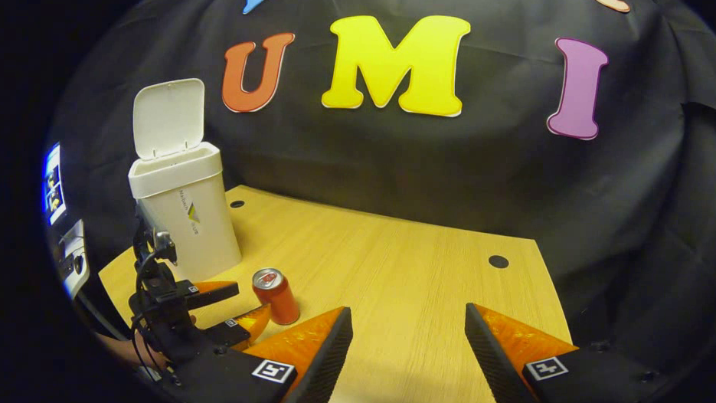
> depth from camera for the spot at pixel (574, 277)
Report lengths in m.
Approx. 0.554 m
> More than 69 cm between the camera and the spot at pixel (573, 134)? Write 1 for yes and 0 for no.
0
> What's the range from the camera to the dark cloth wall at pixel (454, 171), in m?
Approx. 0.556 m
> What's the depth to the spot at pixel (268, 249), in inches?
Approx. 22.1 in
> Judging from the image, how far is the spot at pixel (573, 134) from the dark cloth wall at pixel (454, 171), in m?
Approx. 0.328 m
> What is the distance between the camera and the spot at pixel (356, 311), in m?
Approx. 0.403 m
